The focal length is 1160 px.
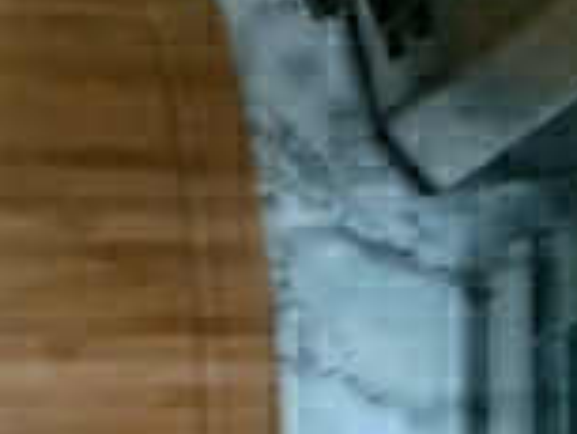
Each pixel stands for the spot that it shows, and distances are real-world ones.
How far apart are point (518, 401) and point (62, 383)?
136mm

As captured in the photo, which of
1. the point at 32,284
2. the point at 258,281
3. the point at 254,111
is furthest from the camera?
the point at 254,111

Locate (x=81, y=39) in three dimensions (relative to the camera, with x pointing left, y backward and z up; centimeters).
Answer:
(6.5, -36.3, 5.6)

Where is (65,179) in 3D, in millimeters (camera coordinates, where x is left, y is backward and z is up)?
(68, -349, 12)

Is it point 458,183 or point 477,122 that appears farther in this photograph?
point 458,183

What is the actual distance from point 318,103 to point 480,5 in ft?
0.309

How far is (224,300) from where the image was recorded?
1.172 feet

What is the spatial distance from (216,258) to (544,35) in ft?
0.385

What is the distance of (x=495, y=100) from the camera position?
0.337m

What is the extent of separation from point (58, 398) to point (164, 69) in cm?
11.1

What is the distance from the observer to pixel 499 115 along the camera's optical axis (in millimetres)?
339

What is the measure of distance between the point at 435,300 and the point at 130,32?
0.137 m

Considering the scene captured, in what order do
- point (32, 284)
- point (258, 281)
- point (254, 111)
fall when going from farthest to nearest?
point (254, 111)
point (258, 281)
point (32, 284)

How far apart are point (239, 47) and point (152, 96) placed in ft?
0.159

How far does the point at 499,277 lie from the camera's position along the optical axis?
366mm

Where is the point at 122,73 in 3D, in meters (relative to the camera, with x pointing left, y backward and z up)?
(0.052, -0.365, 0.046)

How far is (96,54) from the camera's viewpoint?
1.192 feet

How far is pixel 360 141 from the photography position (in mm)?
409

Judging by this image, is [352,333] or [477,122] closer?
[477,122]

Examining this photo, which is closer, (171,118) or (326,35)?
(171,118)

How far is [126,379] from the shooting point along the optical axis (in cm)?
33.9

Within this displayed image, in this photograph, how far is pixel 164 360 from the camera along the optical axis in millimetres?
345

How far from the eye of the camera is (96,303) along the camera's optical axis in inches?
13.47
